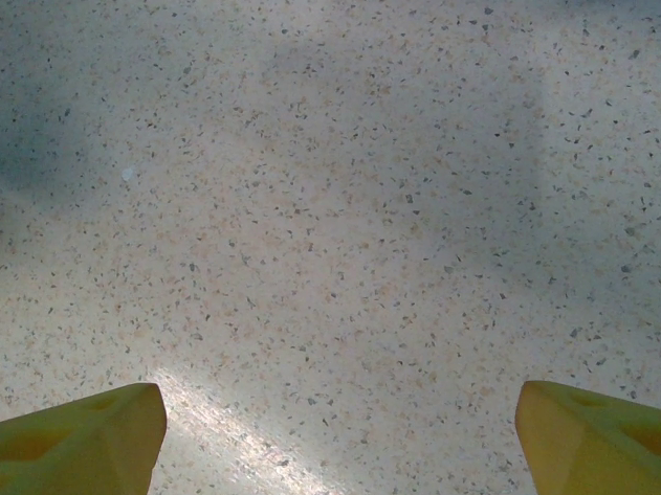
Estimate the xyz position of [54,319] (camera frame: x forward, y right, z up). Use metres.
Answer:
(0.243, -0.165, -0.043)

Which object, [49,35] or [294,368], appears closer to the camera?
[294,368]

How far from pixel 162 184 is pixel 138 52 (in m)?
0.088

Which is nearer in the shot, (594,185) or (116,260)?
(594,185)

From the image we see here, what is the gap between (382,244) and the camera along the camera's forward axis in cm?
20.7

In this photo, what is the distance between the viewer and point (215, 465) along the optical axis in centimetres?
21.2

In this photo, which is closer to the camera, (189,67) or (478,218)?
(478,218)

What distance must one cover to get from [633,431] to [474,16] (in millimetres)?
209

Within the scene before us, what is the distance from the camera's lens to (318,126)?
0.729 ft

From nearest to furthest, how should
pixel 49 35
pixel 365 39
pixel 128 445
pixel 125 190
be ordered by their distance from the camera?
pixel 128 445 < pixel 365 39 < pixel 125 190 < pixel 49 35

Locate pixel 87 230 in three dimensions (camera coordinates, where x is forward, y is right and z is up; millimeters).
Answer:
(246, -146, 10)

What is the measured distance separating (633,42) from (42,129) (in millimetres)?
337

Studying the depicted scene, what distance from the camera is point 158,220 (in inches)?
9.30

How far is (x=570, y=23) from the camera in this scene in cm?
20.0

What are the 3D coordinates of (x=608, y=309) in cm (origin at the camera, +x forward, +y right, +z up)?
(18.2, 12.5, -2.8)

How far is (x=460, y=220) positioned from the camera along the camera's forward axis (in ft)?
0.658

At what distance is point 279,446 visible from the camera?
0.676 feet

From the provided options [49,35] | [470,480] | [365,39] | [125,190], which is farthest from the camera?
[49,35]

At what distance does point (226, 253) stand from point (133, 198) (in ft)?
0.229

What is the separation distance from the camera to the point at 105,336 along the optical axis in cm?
23.5

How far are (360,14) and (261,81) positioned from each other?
6.6cm

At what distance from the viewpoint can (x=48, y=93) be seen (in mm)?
265

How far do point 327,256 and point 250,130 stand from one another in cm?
8.5
